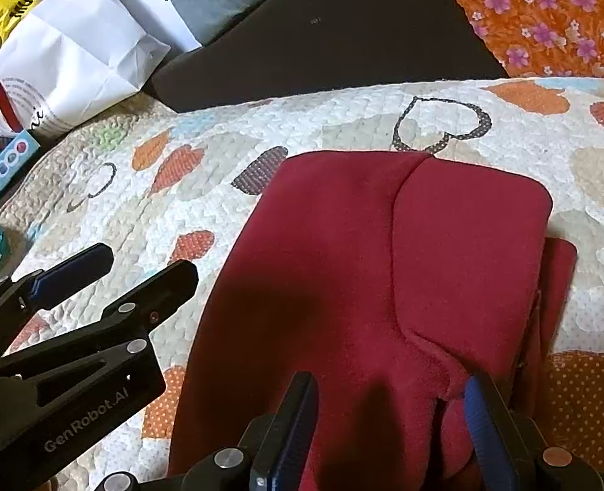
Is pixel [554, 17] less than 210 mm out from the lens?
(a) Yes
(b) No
b
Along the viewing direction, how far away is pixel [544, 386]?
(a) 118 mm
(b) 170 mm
b
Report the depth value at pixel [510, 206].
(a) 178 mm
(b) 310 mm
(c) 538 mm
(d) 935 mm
a
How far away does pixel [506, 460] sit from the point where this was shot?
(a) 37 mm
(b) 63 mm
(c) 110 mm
b
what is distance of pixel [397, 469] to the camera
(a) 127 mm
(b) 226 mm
a
